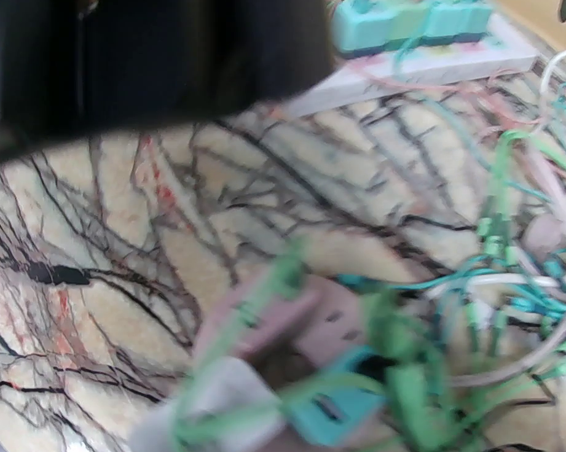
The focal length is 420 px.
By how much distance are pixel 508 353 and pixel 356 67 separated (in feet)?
0.762

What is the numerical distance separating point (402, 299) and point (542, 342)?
11.5cm

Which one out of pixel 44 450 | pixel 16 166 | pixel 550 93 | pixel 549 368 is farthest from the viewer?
pixel 550 93

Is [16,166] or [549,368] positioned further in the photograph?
[16,166]

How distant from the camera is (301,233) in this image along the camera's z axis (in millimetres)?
261

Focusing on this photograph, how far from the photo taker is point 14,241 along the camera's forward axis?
244 mm

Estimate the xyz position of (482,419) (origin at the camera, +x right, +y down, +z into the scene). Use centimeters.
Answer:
(12.6, 11.6, 21.1)

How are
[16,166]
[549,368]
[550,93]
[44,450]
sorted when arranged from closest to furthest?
[44,450]
[549,368]
[16,166]
[550,93]

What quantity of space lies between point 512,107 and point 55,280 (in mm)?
415

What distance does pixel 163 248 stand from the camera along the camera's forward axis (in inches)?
9.84

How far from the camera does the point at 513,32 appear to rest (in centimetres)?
35.9

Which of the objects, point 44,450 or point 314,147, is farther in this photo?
point 314,147

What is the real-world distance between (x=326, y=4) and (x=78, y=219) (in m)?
0.234

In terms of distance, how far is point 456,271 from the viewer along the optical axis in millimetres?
257

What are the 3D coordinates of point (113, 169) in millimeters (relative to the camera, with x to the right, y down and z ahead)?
(-120, -42, 276)

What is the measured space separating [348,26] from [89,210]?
22.2 cm

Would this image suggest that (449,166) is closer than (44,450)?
No

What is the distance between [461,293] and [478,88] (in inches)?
8.51

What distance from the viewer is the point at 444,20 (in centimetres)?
29.5

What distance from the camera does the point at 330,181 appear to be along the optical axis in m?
0.281

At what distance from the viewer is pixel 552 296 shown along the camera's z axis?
0.829 feet

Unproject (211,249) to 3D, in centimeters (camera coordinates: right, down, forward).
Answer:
(-4.4, 1.4, 25.2)

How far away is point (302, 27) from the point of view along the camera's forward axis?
62 millimetres
